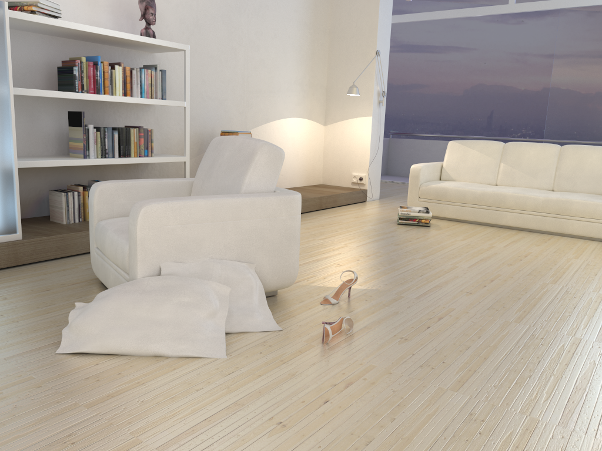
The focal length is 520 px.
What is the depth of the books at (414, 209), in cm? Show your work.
Edge pixels: (399, 208), (429, 210)
Physical span ≈ 30.9 cm
Apparent span = √((429 - 399)² + (210 - 208)²) = 30 px
Distance = focal length · physical span / apparent span = 520 · 30.9 / 30 = 535.6 cm
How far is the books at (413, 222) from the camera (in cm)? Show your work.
Edge pixels: (397, 221), (430, 223)
Physical span ≈ 33.3 cm
Apparent span = √((430 - 397)² + (223 - 221)²) = 33 px
Distance = focal length · physical span / apparent span = 520 · 33.3 / 33 = 524.7 cm
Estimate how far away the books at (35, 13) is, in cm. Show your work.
Edge pixels: (19, 11), (59, 18)
Physical span ≈ 27.3 cm
Apparent span = √((59 - 19)² + (18 - 11)²) = 41 px
Distance = focal length · physical span / apparent span = 520 · 27.3 / 41 = 346.2 cm
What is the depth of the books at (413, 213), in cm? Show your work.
Edge pixels: (398, 211), (432, 213)
Physical span ≈ 34.2 cm
Apparent span = √((432 - 398)² + (213 - 211)²) = 34 px
Distance = focal length · physical span / apparent span = 520 · 34.2 / 34 = 523.1 cm
